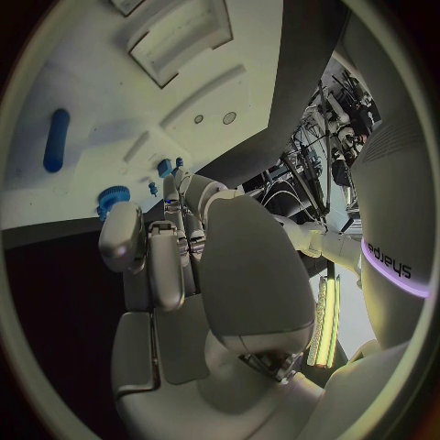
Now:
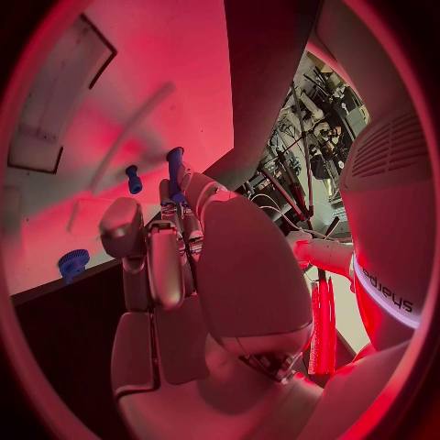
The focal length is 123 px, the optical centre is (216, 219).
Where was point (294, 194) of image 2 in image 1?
[313, 189]
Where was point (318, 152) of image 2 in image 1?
[341, 157]
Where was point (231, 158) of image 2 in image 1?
[262, 137]
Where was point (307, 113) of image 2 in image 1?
[333, 115]
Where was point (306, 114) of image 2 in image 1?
[332, 116]
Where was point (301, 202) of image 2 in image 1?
[318, 197]
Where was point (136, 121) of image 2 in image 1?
[215, 82]
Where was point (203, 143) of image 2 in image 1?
[248, 116]
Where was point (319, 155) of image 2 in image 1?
[341, 160]
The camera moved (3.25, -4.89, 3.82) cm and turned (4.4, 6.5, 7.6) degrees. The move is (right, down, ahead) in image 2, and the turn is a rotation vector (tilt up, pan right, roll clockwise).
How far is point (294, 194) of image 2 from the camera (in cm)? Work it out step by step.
Match in image 1: (313, 189)
Lens distortion: too large to triangulate
Estimated depth ≈ 64.9 cm
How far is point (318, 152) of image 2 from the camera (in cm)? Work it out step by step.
Match in image 1: (341, 157)
Lens distortion: too large to triangulate
Estimated depth ≈ 169.9 cm
